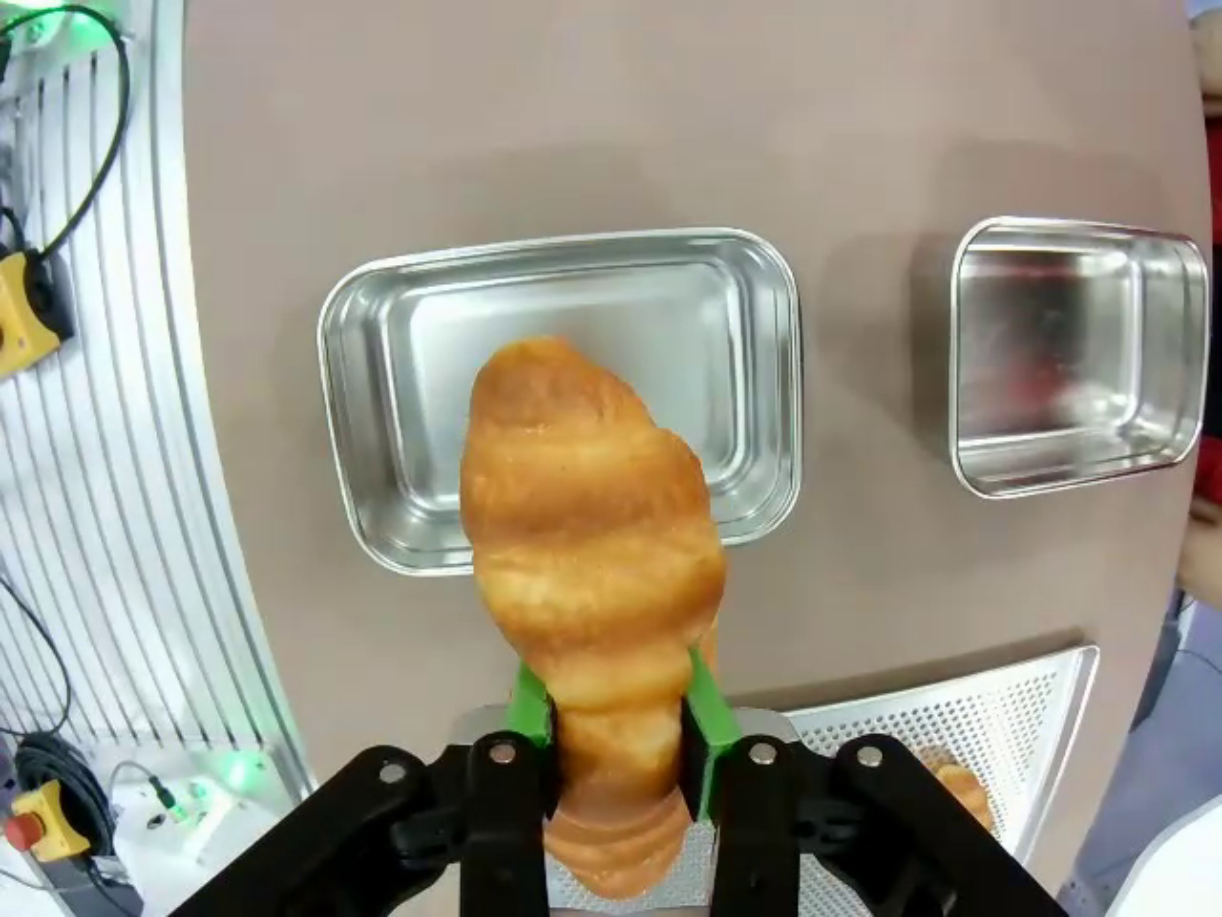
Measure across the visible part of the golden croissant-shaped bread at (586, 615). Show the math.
True size ≈ 3.9 cm
Edge pixels: (507, 635), (722, 583)
Apparent size = √((722 − 507)² + (635 − 583)²) = 221 px
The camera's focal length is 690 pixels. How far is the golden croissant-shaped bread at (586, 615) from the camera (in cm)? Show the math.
Distance from the camera = focal length × true size ÷ apparent size = 690 × 3.9 ÷ 221 = 12.2 cm
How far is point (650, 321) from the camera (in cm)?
30.5
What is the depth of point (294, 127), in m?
0.27
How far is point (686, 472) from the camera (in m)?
0.12
